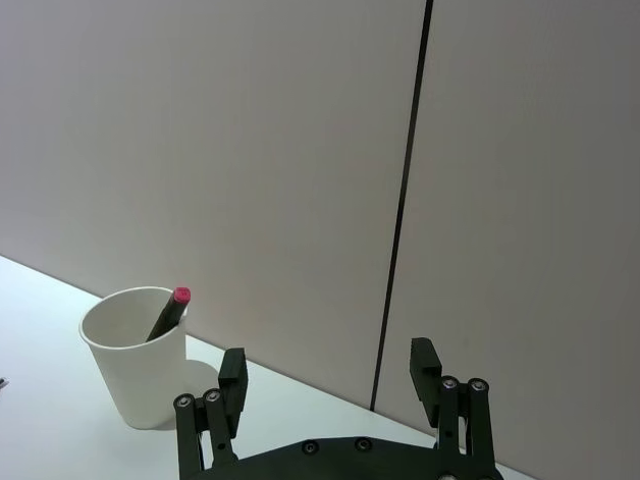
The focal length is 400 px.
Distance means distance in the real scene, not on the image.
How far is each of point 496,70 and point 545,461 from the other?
12.38 inches

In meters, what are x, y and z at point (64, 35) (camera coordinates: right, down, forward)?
(-0.255, -0.205, 0.395)

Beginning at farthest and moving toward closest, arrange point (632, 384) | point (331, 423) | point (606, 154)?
point (331, 423)
point (632, 384)
point (606, 154)

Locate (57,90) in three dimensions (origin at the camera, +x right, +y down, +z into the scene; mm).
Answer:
(-287, -164, 433)

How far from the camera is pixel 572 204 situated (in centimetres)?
25.2

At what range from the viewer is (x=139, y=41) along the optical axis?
1.173ft

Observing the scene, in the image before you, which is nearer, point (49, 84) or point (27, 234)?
point (49, 84)

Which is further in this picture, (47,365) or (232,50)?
(47,365)

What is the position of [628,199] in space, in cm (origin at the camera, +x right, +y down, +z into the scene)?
(18.4, -2.4, 23.7)

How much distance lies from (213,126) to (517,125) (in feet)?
0.804

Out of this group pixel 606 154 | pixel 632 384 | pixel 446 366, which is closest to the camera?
pixel 606 154

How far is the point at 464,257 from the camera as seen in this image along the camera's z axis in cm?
29.9

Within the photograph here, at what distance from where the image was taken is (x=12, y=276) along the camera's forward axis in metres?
0.587

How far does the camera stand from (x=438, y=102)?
265mm

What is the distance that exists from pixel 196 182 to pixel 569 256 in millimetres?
321

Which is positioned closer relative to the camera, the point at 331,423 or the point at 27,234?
the point at 331,423

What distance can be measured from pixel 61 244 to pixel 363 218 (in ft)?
1.508

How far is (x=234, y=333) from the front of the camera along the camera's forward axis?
18.06 inches

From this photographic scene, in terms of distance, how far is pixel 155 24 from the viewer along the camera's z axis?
34.2cm

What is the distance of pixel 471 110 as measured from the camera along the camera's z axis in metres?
0.257

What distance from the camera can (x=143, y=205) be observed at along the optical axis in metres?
0.443

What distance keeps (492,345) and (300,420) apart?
20.1cm

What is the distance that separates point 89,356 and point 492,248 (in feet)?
1.480
